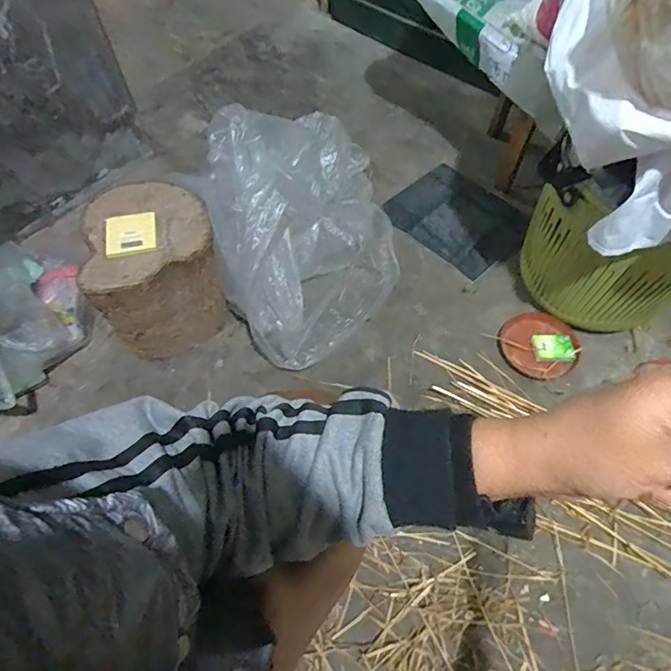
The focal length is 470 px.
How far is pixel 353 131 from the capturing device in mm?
1330

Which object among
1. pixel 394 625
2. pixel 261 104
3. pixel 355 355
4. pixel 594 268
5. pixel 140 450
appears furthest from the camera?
pixel 261 104

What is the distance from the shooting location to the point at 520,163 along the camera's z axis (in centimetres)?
110.2

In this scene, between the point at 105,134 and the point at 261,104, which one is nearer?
the point at 105,134

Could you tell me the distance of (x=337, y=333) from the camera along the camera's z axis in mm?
975

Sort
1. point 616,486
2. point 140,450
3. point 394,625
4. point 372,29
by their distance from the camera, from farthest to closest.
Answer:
point 372,29 → point 394,625 → point 140,450 → point 616,486

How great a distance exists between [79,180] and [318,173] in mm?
568

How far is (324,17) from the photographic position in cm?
179.6

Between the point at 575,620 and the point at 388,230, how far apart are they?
805 mm

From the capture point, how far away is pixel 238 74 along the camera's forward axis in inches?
54.27

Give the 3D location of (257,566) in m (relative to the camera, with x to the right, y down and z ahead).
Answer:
(-0.053, 0.157, 0.321)

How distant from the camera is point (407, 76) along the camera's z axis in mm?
1544

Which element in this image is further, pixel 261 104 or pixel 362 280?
pixel 261 104

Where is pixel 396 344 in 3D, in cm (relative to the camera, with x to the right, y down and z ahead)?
(12.5, 1.8, 96.6)

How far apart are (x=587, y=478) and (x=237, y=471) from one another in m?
0.20

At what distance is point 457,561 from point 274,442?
22.64 inches

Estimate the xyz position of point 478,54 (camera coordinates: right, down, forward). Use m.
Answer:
(0.304, -0.599, 1.006)

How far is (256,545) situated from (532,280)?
0.86 meters

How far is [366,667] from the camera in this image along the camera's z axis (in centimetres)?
68.0

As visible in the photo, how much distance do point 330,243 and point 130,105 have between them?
659 mm

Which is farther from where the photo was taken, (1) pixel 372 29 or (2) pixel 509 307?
(1) pixel 372 29

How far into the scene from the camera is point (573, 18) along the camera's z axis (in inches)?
24.59

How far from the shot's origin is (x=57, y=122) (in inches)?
39.82
